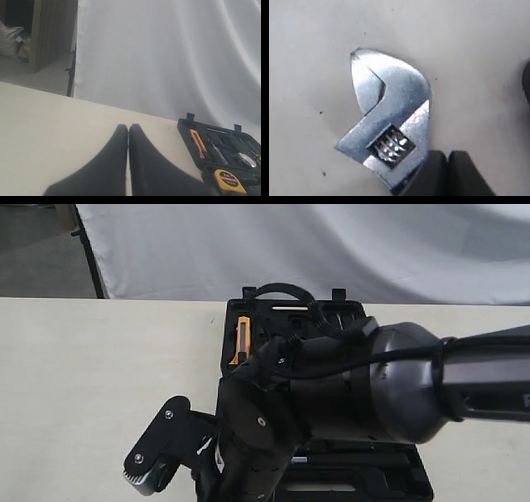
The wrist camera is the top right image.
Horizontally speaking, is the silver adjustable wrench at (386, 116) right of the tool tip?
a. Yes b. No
b.
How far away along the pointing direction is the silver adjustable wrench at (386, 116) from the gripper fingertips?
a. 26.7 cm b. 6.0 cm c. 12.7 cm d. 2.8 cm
b.
